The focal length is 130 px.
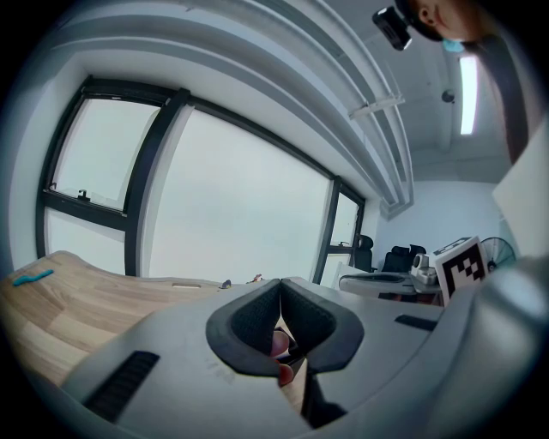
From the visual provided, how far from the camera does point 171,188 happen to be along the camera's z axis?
0.663m

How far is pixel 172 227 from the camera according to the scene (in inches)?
26.94

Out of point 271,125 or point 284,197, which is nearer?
point 271,125

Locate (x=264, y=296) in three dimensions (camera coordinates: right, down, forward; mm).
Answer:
(-9, 57, 84)

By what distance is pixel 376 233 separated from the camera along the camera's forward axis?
1.706m

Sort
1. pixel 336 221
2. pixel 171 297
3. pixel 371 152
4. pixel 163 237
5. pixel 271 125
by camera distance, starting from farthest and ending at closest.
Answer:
pixel 336 221 > pixel 371 152 > pixel 271 125 > pixel 163 237 > pixel 171 297

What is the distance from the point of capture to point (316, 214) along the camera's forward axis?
1374 millimetres

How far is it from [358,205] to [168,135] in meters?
2.387

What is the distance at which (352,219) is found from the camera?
1838 mm

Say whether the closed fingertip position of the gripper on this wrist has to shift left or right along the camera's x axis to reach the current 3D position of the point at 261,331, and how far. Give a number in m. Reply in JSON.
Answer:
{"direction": "left", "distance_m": 0.020}

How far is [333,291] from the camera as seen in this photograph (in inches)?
3.15

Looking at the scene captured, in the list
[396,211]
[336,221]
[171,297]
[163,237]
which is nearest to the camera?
[171,297]

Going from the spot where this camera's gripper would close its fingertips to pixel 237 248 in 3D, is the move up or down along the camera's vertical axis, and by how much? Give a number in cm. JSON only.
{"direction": "down", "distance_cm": 17.7}

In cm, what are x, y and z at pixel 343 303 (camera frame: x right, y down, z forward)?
(4.0, 5.2, 6.5)

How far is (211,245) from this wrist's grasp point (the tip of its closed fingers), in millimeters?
862

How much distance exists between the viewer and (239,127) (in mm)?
852

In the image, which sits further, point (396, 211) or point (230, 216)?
point (396, 211)

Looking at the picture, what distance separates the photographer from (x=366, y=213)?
1.870m

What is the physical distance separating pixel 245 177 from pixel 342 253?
5.358 ft

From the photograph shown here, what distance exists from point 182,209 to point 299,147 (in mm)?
1061

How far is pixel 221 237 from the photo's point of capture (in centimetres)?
86.0

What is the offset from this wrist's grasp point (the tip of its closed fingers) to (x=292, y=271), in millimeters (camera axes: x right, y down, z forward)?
(144, 495, 1140)

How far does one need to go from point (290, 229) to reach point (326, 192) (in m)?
0.663

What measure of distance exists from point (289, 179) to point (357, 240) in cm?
97.5

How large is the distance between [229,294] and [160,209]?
2.912 feet

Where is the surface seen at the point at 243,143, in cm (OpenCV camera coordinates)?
(-25.7, -56.2, 88.6)

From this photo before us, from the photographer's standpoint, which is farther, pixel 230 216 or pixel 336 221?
pixel 336 221
